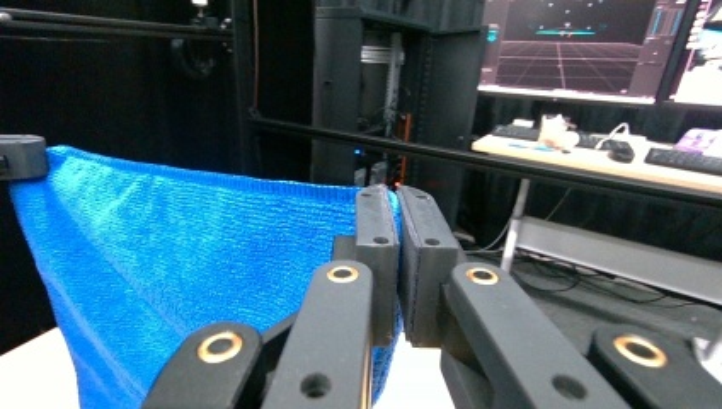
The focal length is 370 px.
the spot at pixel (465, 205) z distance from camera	2095 millimetres.
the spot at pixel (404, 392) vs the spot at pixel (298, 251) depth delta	279 millimetres.
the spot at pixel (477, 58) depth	1342 millimetres.
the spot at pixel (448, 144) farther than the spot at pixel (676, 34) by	466 millimetres.
